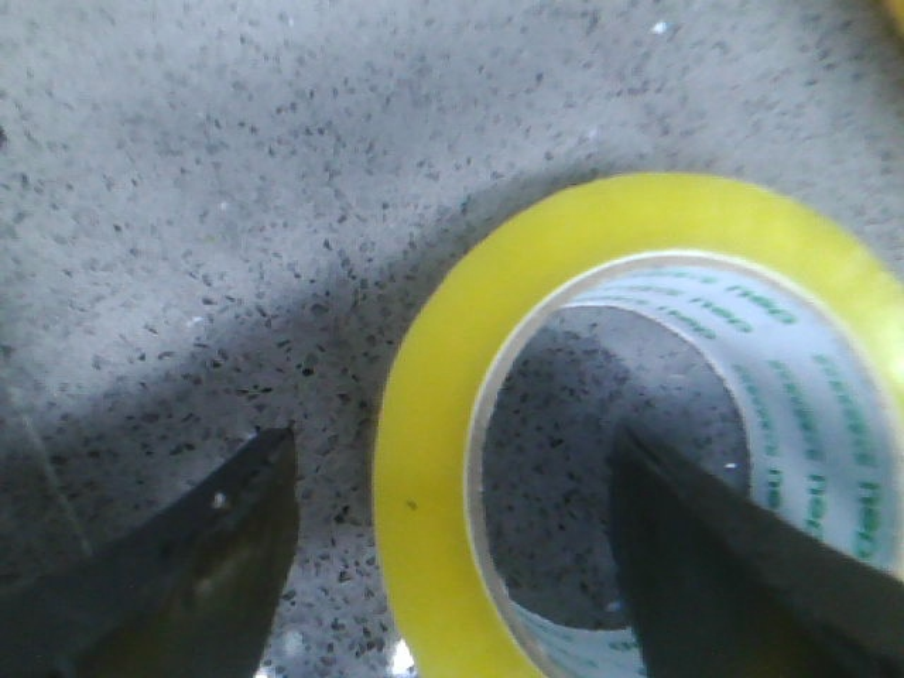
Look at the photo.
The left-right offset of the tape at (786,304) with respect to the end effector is six centimetres to the right.
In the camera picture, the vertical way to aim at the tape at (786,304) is up.
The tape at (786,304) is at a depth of thirteen centimetres.
